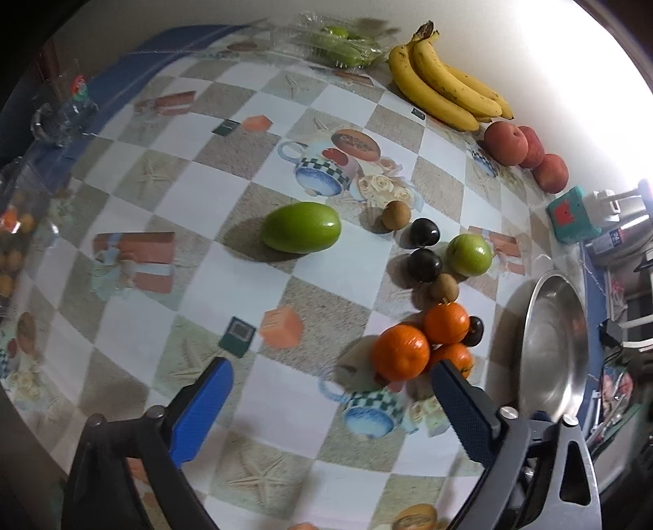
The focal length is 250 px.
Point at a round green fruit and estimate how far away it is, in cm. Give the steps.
Pixel: (300, 227)
Edges: (261, 227), (340, 227)
Apparent span = 340 − 261 = 79 px
Actual span ≈ 5.4 cm
Depth = focal length × actual span ÷ apparent span = 250 × 5.4 ÷ 79 = 17.1 cm
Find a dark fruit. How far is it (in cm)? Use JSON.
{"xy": [425, 263], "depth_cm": 18.8}
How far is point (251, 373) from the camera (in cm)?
16.0
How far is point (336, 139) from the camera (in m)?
0.223
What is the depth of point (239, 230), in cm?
18.2
